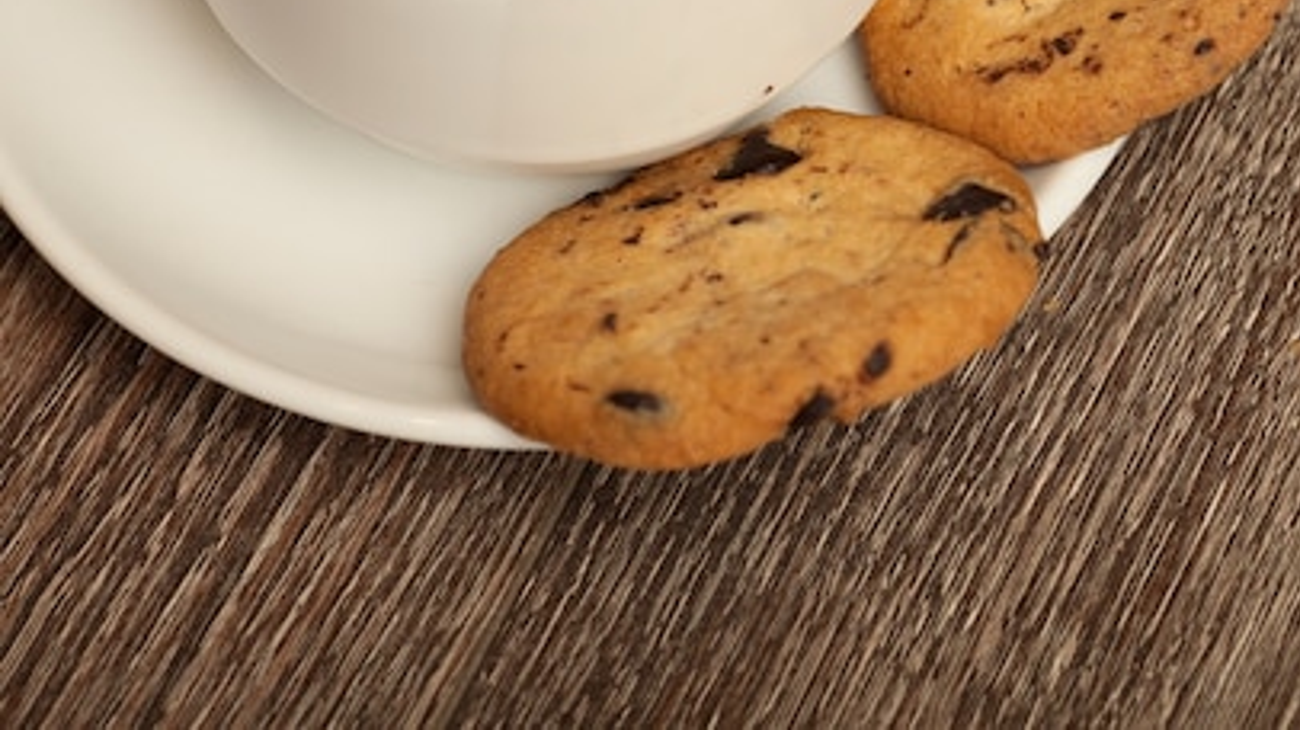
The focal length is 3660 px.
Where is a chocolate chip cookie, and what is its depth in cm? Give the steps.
Pixel: (754, 289)
Opposite edges: (465, 366), (1035, 206)
Span in the image = sqrt((1035 - 465)**2 + (366 - 206)**2) = 592 px
Actual span ~ 6.1 cm
Distance from the camera = focal length * actual span / span in the image = 3660 * 6.1 / 592 = 37.7 cm
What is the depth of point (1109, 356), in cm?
41.8
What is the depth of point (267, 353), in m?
0.385
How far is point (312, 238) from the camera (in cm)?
39.7
